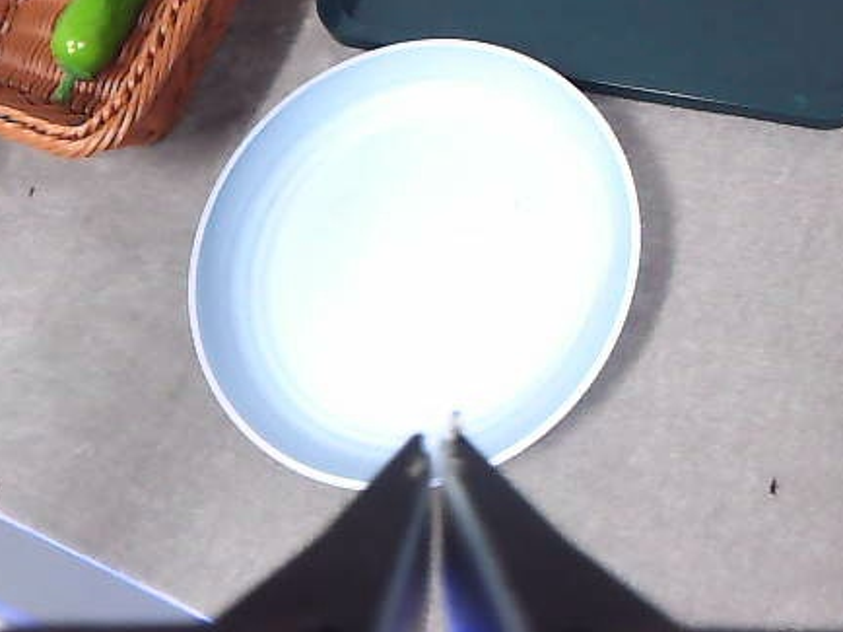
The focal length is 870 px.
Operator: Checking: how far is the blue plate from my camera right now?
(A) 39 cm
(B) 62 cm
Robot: (A) 39 cm
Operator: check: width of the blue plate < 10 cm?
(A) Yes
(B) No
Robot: (B) No
